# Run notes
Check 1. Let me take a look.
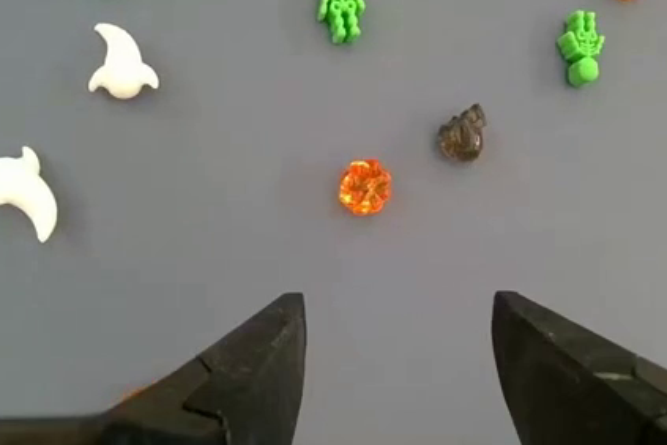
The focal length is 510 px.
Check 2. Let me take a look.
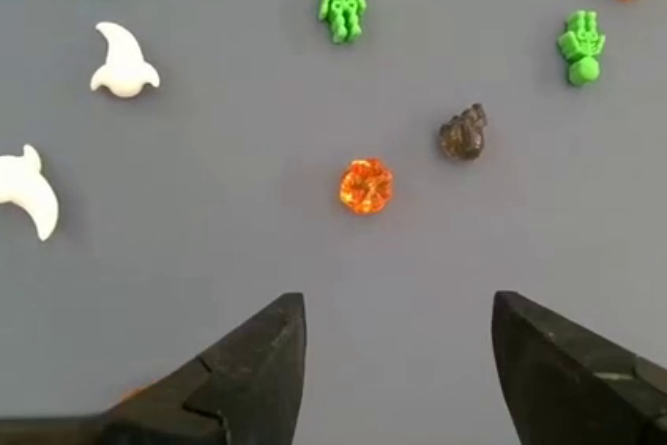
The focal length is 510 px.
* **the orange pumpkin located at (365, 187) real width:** 0.9 inches
